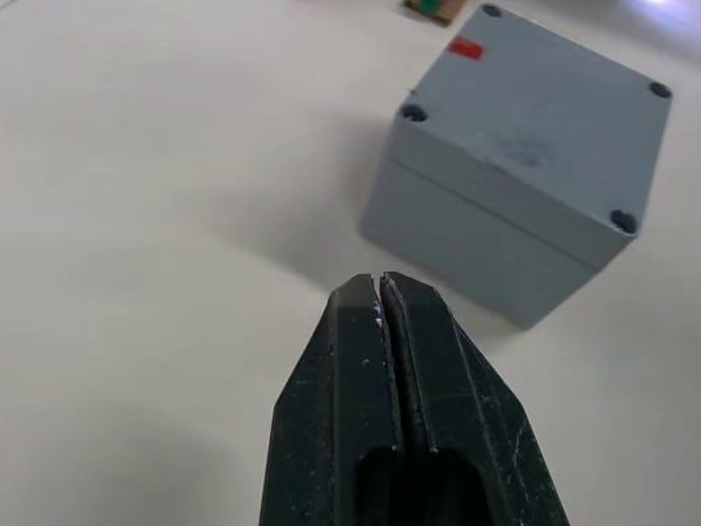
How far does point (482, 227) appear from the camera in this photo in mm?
159

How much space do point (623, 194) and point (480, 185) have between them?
0.04 m

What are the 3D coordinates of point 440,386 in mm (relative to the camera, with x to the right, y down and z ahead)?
(11, 15, 64)

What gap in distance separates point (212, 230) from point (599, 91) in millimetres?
130

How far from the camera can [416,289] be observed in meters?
0.08

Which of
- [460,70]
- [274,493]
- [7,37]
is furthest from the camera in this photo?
[7,37]

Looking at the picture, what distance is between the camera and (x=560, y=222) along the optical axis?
145 mm

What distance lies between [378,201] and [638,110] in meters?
0.09

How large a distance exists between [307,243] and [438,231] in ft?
0.15

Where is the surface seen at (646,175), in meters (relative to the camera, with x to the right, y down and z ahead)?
(0.087, -0.026, 0.153)

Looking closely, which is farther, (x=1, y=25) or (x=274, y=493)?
(x=1, y=25)

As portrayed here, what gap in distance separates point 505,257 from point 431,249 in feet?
0.08

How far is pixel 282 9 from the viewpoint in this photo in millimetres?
253

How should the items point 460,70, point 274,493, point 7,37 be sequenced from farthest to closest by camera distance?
point 7,37 → point 460,70 → point 274,493

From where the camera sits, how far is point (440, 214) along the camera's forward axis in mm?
162

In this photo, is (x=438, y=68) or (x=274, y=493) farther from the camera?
(x=438, y=68)

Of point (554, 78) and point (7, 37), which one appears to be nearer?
point (554, 78)

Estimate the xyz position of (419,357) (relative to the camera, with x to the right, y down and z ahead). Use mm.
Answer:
(9, 12, 67)

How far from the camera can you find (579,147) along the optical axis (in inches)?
6.04

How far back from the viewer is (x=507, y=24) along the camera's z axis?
0.542 feet

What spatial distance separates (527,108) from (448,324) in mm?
91

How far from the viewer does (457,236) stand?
0.542 ft

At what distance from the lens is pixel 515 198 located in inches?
5.76
